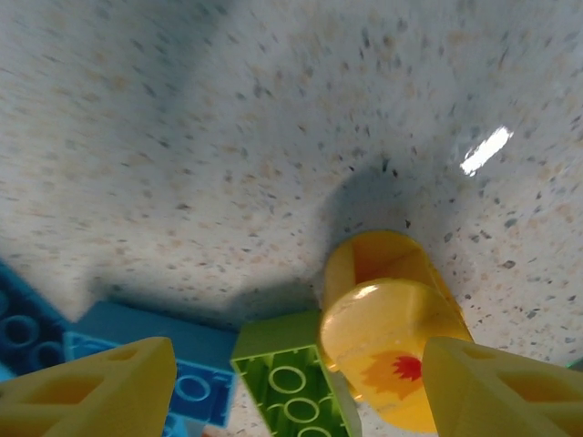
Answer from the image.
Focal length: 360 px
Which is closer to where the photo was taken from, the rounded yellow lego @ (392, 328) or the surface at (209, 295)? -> the rounded yellow lego @ (392, 328)
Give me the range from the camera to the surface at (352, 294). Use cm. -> 9.8 centimeters
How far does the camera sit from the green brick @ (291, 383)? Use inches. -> 5.1 inches
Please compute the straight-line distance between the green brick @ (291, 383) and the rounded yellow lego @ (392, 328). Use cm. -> 5.0 centimeters
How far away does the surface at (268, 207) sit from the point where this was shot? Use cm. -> 12.4 centimeters
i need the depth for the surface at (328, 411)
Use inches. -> 5.3 inches
